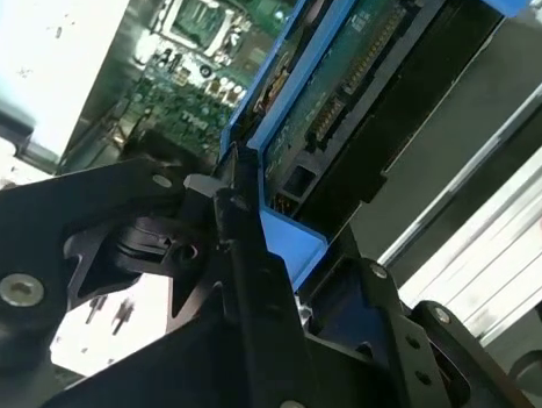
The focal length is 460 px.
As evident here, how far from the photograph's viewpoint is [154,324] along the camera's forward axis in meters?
0.603

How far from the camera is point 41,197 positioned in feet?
0.276

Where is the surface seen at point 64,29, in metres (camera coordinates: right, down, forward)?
(-0.124, -0.105, 0.274)

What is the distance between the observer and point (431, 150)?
384 millimetres

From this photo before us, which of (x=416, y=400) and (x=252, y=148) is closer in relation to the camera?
(x=416, y=400)

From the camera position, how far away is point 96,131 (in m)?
0.386

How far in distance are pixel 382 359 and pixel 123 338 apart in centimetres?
59.3

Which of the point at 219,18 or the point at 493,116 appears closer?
the point at 493,116

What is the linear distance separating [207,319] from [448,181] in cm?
27.3

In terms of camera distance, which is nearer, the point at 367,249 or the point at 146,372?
the point at 146,372

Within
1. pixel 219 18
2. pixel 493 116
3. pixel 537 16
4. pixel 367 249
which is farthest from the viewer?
pixel 219 18

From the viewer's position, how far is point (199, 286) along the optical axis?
101mm

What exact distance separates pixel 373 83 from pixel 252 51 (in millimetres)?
319

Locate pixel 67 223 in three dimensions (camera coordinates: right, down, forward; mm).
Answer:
(-37, 4, 81)

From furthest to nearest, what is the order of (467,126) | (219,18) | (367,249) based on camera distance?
1. (219,18)
2. (367,249)
3. (467,126)

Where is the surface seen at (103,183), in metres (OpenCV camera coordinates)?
(-0.035, -0.004, 0.096)

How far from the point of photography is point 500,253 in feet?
1.795

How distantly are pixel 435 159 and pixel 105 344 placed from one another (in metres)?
0.496

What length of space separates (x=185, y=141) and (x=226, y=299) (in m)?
0.391

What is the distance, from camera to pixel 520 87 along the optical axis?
1.003ft

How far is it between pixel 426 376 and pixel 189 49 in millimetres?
384

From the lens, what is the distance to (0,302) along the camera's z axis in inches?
2.45

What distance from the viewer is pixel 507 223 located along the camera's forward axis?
0.527m
